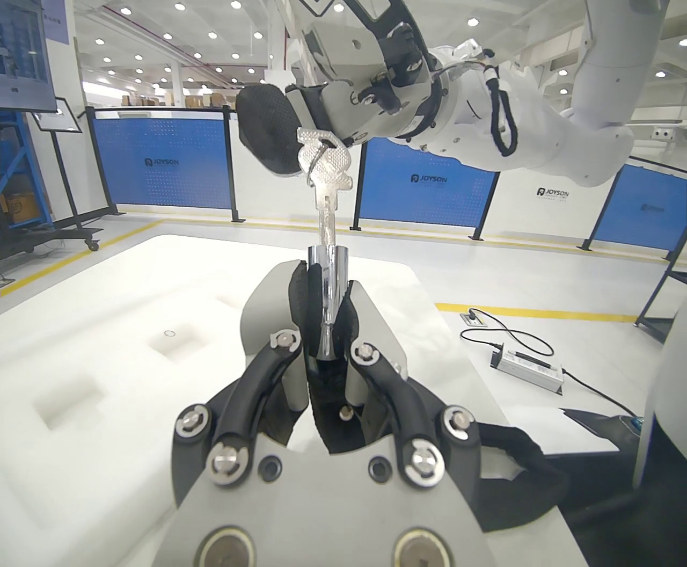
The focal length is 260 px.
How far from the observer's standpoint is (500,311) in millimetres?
1659

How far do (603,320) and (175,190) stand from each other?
406.5 centimetres

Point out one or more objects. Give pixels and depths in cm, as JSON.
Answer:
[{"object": "silver key", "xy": [326, 177], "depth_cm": 12.5}]

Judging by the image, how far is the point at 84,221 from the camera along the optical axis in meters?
2.67

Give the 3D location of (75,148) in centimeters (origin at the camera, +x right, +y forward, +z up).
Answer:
(-265.2, 248.0, 147.3)

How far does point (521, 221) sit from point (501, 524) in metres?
3.64

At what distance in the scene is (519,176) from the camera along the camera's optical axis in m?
2.70

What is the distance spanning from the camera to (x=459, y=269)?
2241 millimetres

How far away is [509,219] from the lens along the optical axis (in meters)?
2.93

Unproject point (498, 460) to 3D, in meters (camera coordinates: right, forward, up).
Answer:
(0.142, 0.205, -0.144)

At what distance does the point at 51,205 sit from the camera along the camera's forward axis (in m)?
2.29

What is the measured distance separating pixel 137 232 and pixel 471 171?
3497 millimetres

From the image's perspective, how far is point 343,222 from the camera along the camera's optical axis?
10.113 feet

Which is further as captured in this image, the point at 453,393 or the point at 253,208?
the point at 253,208

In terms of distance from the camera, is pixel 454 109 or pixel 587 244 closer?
pixel 454 109

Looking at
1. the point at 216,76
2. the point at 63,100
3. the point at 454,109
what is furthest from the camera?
the point at 216,76

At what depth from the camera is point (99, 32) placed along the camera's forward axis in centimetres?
321.4

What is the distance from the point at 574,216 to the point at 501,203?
90.3 centimetres
